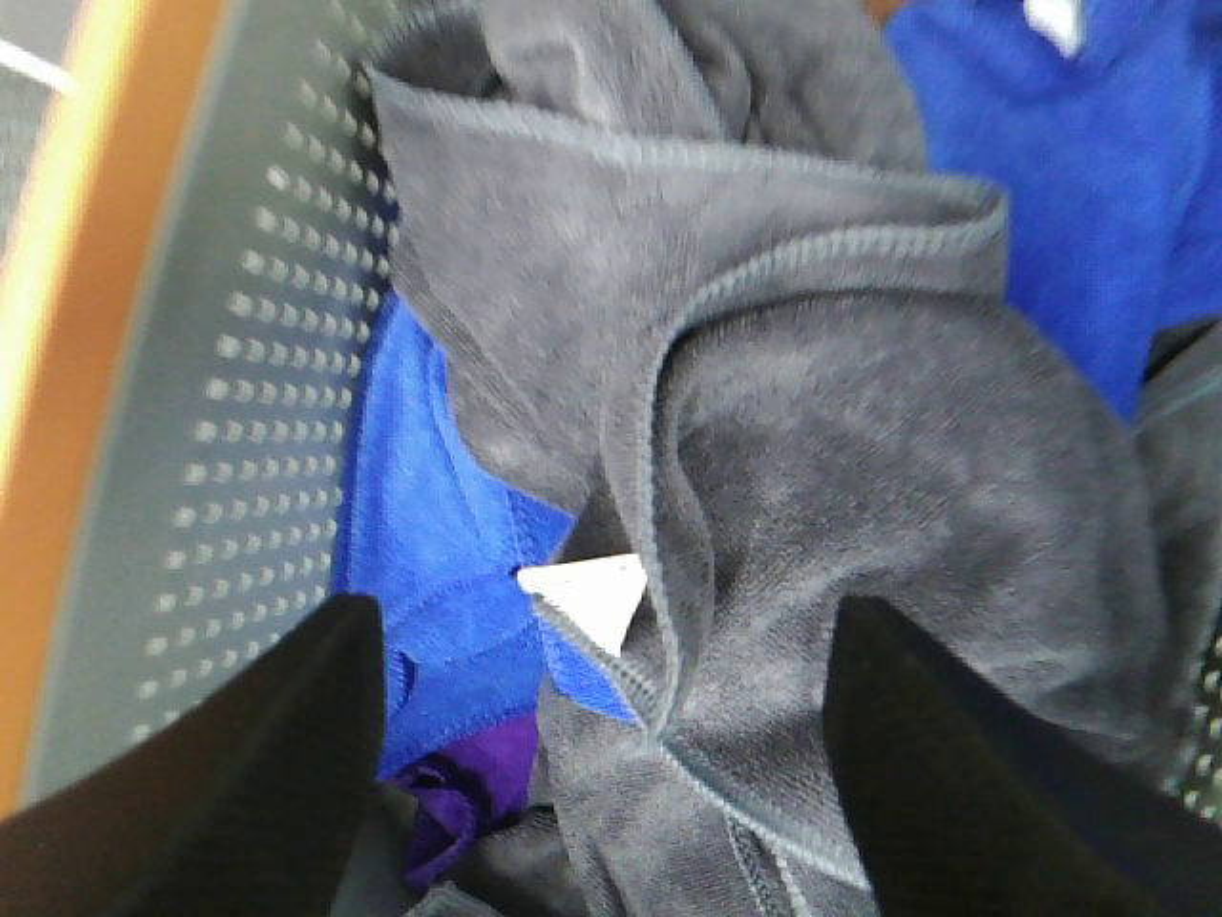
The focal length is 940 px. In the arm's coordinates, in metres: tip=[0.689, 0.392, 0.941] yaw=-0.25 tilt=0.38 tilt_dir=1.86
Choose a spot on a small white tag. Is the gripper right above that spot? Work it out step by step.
Small white tag: pixel (594, 598)
Going straight down, the gripper lands at: (655, 587)
Offset right in the picture ≈ -0.016 m
Offset up in the picture ≈ -0.009 m
Picture right, in the arm's axes = (cos(yaw), sin(yaw)) = (cos(-0.25), sin(-0.25)) = (0.969, -0.247)
Picture up, in the arm's axes = (-sin(yaw), cos(yaw)) = (0.247, 0.969)
Move = offset right × picture right + offset up × picture up = -0.016 × (0.969, -0.247) + (-0.009) × (0.247, 0.969) = (-0.018, -0.005) m
Target = tip + move = (0.689, 0.392) + (-0.018, -0.005) = (0.671, 0.387) m
Length of the move = √((-0.018)² + (-0.005)²) = 0.019 m
Lined up (within 0.02 m)? 0.019 < 0.02, so yes
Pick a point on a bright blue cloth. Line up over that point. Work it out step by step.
Bright blue cloth: pixel (430, 554)
Going straight down, the gripper lands at: (655, 587)
Offset right in the picture ≈ -0.088 m
Offset up in the picture ≈ -0.019 m (measured parallel to the ground, though from here the point appears above the landing spot)
Picture right, in the arm's axes = (cos(yaw), sin(yaw)) = (cos(-0.25), sin(-0.25)) = (0.969, -0.247)
Picture up, in the arm's axes = (-sin(yaw), cos(yaw)) = (0.247, 0.969)
Move = offset right × picture right + offset up × picture up = -0.088 × (0.969, -0.247) + (-0.019) × (0.247, 0.969) = (-0.090, 0.003) m
Target = tip + move = (0.689, 0.392) + (-0.090, 0.003) = (0.599, 0.395) m
Length of the move = √((-0.090)² + 0.003²) = 0.090 m
Already lined up (within 0.02 m)? 0.090 ≥ 0.02, so no
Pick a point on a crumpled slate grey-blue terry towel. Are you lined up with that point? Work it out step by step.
Crumpled slate grey-blue terry towel: pixel (860, 480)
Going straight down, the gripper lands at: (655, 587)
Offset right in the picture ≈ 0.038 m
Offset up in the picture ≈ 0.016 m
Picture right, in the arm's axes = (cos(yaw), sin(yaw)) = (cos(-0.25), sin(-0.25)) = (0.969, -0.247)
Picture up, in the arm's axes = (-sin(yaw), cos(yaw)) = (0.247, 0.969)
Move = offset right × picture right + offset up × picture up = 0.038 × (0.969, -0.247) + 0.016 × (0.247, 0.969) = (0.041, 0.006) m
Target = tip + move = (0.689, 0.392) + (0.041, 0.006) = (0.730, 0.398) m
Length of the move = √(0.041² + 0.006²) = 0.041 m
Lined up (within 0.02 m)? 0.041 ≥ 0.02, so no
